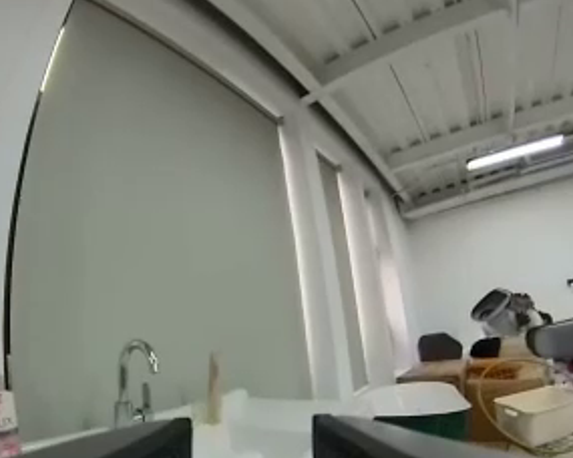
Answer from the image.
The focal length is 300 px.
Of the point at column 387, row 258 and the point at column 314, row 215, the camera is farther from the point at column 387, row 258.
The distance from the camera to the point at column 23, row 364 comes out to 0.55 metres.
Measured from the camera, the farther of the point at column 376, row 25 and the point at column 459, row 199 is the point at column 459, row 199.
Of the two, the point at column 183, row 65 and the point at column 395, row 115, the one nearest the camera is the point at column 183, row 65.
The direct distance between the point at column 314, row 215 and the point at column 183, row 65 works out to 1.17 metres.
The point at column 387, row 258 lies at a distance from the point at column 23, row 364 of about 3.44 metres.
